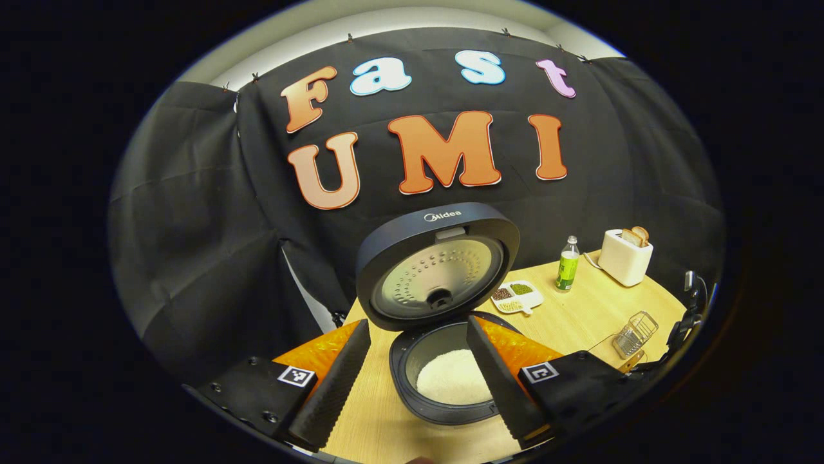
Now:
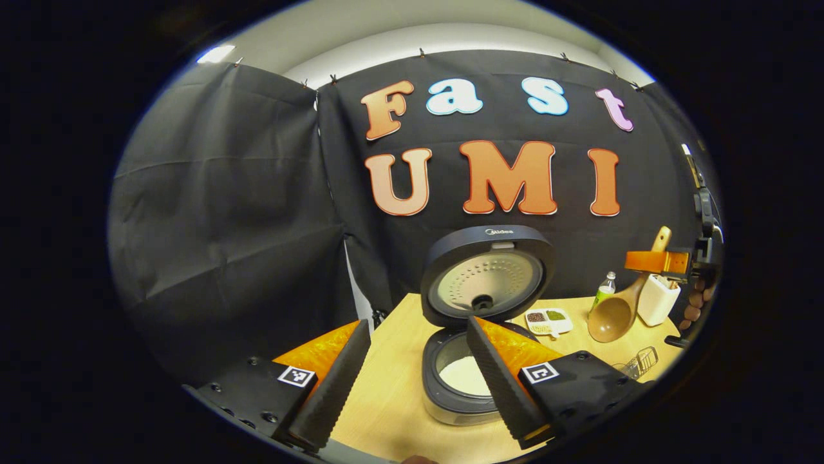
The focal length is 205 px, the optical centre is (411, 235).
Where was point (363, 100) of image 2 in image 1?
[283, 93]
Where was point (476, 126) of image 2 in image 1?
[404, 102]
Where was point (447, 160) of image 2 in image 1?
[375, 141]
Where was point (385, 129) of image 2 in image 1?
[306, 119]
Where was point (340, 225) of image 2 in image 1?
[272, 230]
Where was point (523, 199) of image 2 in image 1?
[463, 171]
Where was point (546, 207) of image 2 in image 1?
[489, 176]
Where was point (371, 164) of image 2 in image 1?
[294, 158]
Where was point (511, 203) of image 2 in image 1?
[451, 177]
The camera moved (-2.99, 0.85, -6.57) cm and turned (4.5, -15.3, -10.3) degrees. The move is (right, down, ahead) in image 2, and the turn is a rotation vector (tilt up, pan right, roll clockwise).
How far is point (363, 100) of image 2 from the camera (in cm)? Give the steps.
Same point in image 1: (283, 93)
Lens distortion: too large to triangulate
Estimated depth ≈ 82.2 cm
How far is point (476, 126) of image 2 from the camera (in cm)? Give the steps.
Same point in image 1: (404, 102)
Lens distortion: too large to triangulate
Estimated depth ≈ 67.0 cm
